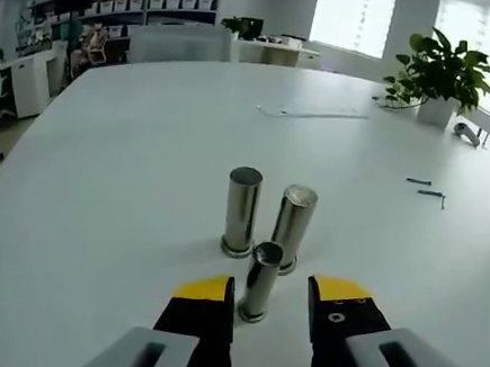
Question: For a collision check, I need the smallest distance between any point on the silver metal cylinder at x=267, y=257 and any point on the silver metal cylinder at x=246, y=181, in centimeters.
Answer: 4 centimeters

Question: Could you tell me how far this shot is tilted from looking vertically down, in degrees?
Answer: 53°

